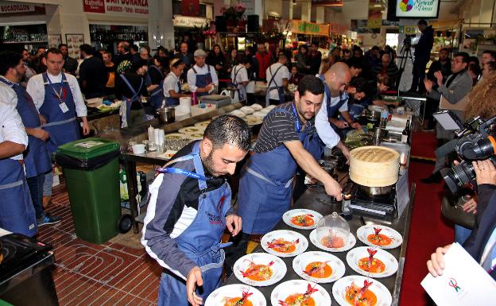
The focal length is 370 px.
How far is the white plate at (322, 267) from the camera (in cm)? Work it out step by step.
Endpoints: (293, 260), (345, 273)
Physical size ≈ 29.3 cm
Size in the image = √((345 − 293)² + (273 − 260)²) = 54 px
Distance from the camera = focal length × physical size ÷ size in the image = 370 × 29.3 ÷ 54 = 200.8 cm
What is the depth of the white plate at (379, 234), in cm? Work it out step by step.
Endpoints: (356, 231), (402, 241)
Physical size ≈ 29.8 cm
Size in the image = √((402 − 356)² + (241 − 231)²) = 47 px
Distance from the camera = focal length × physical size ÷ size in the image = 370 × 29.8 ÷ 47 = 234.6 cm
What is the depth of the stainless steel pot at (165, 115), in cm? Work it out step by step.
Endpoints: (157, 115), (175, 115)
Physical size ≈ 24.5 cm
Size in the image = 175 − 157 = 18 px
Distance from the camera = focal length × physical size ÷ size in the image = 370 × 24.5 ÷ 18 = 503.6 cm
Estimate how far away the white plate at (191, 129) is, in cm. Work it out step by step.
Endpoints: (178, 130), (204, 130)
Physical size ≈ 35.4 cm
Size in the image = 204 − 178 = 26 px
Distance from the camera = focal length × physical size ÷ size in the image = 370 × 35.4 ÷ 26 = 503.8 cm
